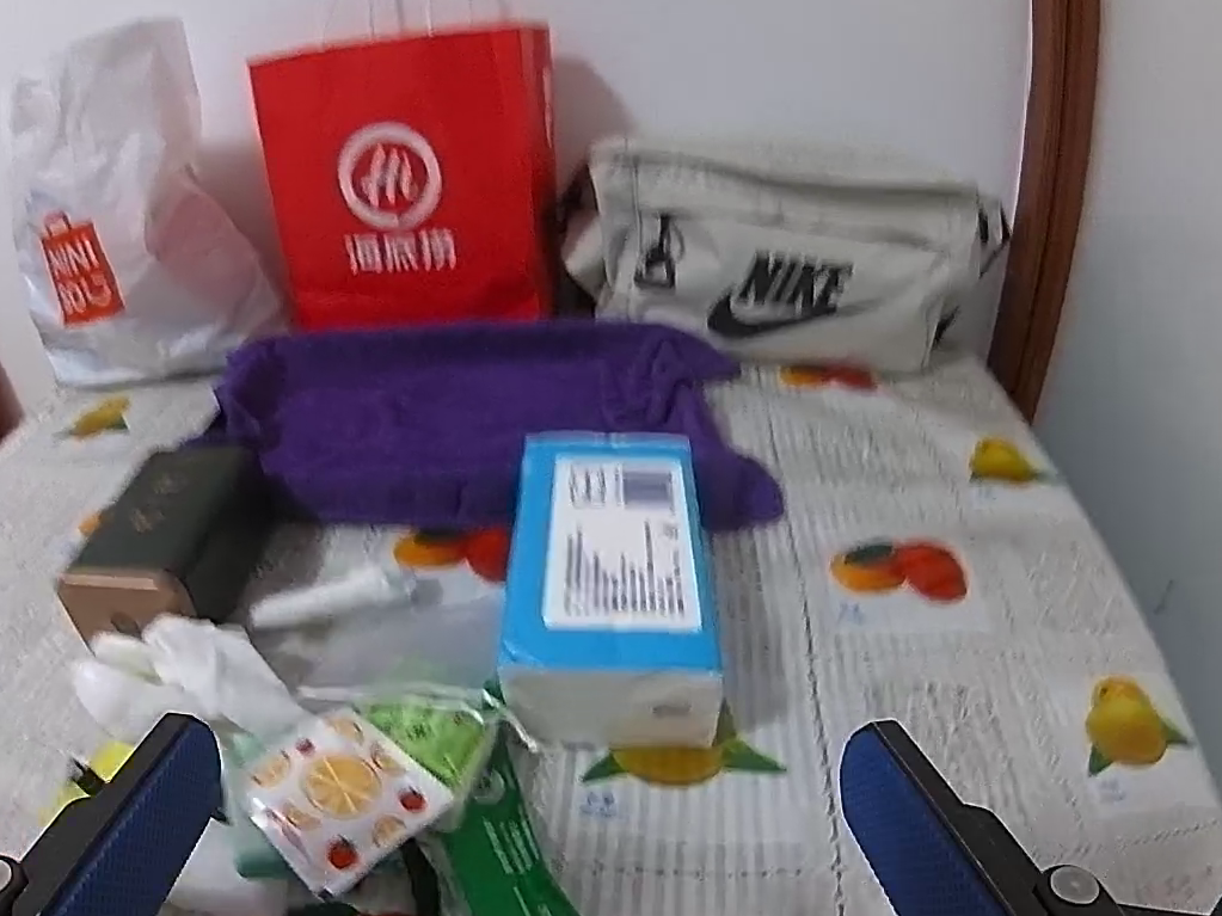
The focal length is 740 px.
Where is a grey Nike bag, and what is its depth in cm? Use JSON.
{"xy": [778, 262], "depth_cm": 52.6}
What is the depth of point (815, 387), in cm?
55.4
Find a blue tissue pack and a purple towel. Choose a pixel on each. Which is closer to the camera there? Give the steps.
Blue tissue pack: at (613, 576), depth ≈ 31.3 cm
Purple towel: at (444, 411), depth ≈ 53.8 cm
Depths: 31.3 < 53.8
Answer: blue tissue pack
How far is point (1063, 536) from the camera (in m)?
0.39
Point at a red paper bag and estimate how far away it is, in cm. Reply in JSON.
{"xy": [407, 176], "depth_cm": 53.9}
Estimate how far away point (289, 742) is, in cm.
26.3
